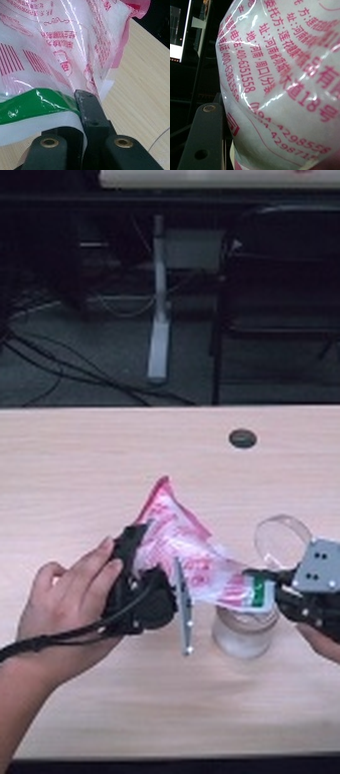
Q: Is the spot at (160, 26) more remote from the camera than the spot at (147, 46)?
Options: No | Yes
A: Yes
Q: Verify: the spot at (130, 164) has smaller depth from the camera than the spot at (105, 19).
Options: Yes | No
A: Yes
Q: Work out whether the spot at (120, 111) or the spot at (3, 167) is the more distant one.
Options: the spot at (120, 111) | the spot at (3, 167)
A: the spot at (120, 111)
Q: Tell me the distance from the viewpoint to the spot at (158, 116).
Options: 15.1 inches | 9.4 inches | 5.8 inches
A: 15.1 inches
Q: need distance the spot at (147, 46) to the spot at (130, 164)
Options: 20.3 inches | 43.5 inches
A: 20.3 inches
